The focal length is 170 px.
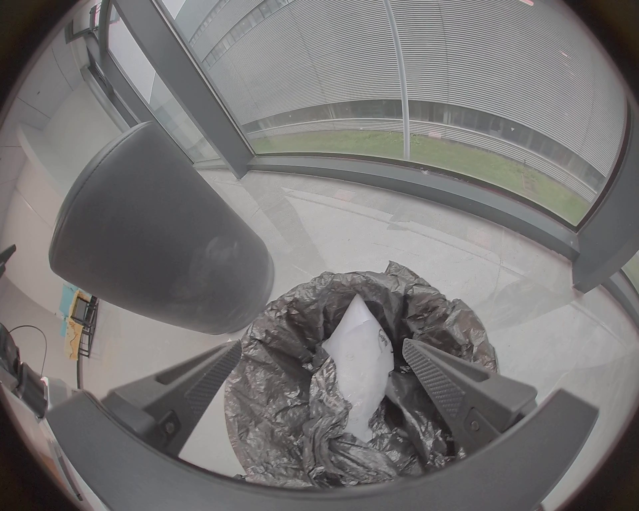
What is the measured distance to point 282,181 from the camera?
2.230 feet

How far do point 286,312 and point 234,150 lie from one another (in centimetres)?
94.1

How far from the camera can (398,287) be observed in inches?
5.07

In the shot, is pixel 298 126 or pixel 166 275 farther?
pixel 298 126

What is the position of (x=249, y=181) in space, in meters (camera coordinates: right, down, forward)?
(-0.352, -0.378, 0.796)

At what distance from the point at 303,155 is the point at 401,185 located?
0.431 m

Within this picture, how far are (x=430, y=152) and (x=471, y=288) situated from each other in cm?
35.9

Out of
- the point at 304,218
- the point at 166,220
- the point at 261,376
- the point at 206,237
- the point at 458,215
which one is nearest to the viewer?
the point at 261,376

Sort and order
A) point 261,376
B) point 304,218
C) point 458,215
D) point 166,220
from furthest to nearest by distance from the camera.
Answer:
point 304,218
point 458,215
point 166,220
point 261,376

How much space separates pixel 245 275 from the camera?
1.119 ft

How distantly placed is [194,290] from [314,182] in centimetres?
51.7

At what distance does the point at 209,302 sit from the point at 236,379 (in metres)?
0.201

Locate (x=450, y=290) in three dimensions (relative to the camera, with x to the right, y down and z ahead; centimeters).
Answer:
(26.7, 6.8, 29.7)

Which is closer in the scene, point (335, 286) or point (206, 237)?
point (335, 286)

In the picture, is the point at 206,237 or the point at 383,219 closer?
the point at 206,237

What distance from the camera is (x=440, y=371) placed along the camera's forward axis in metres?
0.056

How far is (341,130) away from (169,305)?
2.086 ft

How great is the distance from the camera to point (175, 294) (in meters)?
0.227

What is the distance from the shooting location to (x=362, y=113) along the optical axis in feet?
1.290

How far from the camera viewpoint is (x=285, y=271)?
1.488 feet

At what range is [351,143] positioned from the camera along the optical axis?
501 mm

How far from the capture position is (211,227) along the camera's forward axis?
26.6 centimetres

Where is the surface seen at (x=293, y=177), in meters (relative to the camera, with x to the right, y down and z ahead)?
(-0.103, -0.321, 0.664)
